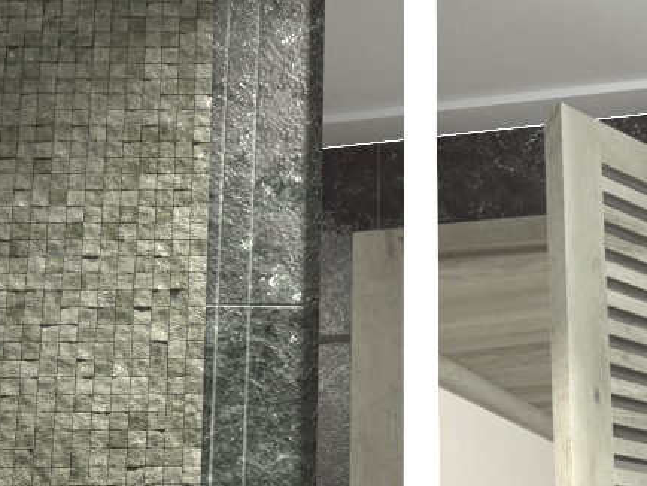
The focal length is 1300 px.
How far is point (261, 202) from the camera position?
156cm

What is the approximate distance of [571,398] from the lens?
1419mm

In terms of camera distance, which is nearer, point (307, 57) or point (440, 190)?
point (440, 190)

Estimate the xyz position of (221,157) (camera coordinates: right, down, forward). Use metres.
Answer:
(-0.12, -0.10, 1.58)

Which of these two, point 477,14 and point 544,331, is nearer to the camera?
point 544,331

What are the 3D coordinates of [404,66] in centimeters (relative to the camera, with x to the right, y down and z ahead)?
(10, -21, 156)

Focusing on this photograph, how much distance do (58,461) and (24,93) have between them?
0.45 m

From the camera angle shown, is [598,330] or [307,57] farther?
[307,57]

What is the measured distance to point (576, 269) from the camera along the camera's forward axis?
147cm

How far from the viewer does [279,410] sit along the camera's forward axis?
4.84ft

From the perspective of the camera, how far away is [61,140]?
62.7 inches

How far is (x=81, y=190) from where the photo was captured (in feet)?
5.15

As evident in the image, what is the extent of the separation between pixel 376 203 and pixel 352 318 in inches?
5.5

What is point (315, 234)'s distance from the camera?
5.07 feet

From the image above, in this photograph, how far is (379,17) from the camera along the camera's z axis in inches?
62.3

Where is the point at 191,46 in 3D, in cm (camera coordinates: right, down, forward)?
(-16, -24, 163)

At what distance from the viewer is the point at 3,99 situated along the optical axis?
63.4 inches

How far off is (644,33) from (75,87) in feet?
2.25

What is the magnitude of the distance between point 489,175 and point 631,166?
168mm

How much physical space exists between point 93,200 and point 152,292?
13 cm

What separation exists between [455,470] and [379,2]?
57 centimetres
